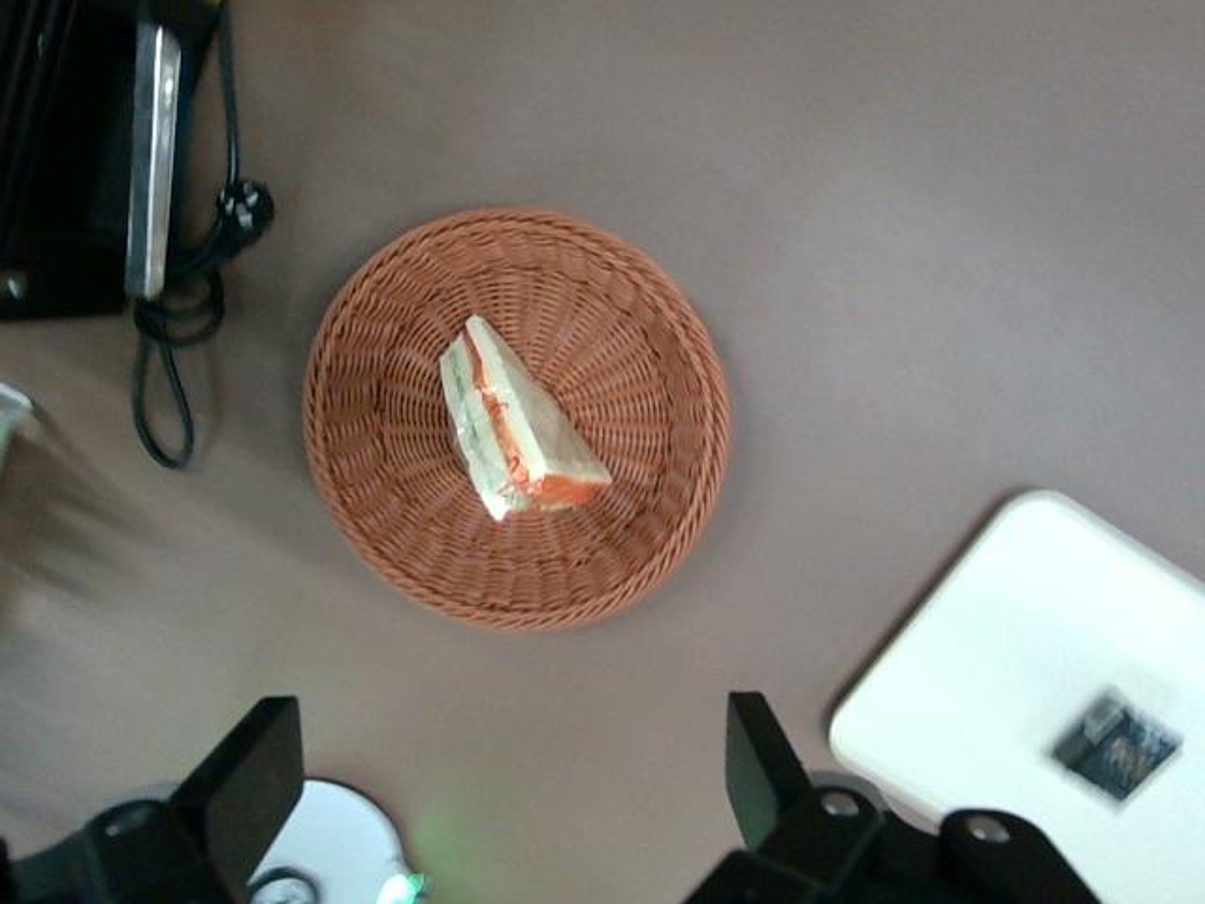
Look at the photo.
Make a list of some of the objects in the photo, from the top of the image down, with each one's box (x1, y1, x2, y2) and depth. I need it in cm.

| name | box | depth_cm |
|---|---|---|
| black electrical device | [0, 0, 275, 469] | 43.8 |
| brown wicker basket | [305, 209, 729, 631] | 52.1 |
| sandwich | [441, 316, 612, 520] | 44.0 |

